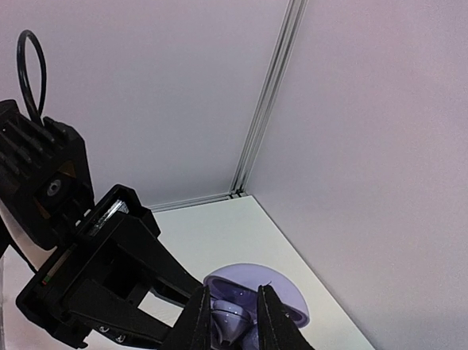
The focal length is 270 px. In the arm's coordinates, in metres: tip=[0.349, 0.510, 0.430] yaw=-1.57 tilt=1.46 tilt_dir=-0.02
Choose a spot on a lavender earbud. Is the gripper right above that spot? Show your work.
Lavender earbud: pixel (234, 320)
Spot straight below the gripper: (230, 302)
Error right in the image ≈ 0.003 m
Error up in the image ≈ -0.006 m
Image right, in the arm's axes = (cos(yaw), sin(yaw)) = (cos(-1.57), sin(-1.57)) = (0.001, -1.000)
Image up, in the arm's axes = (-sin(yaw), cos(yaw)) = (1.000, 0.001)
Move = error right × image right + error up × image up = 0.003 × (0.001, -1.000) + (-0.006) × (1.000, 0.001) = (-0.006, -0.003) m
New position = tip + move = (0.349, 0.510) + (-0.006, -0.003) = (0.343, 0.507) m
Distance to move = √((-0.006)² + (-0.003)²) = 0.007 m
Lined up (within 0.02 m)? 0.007 < 0.02, so yes
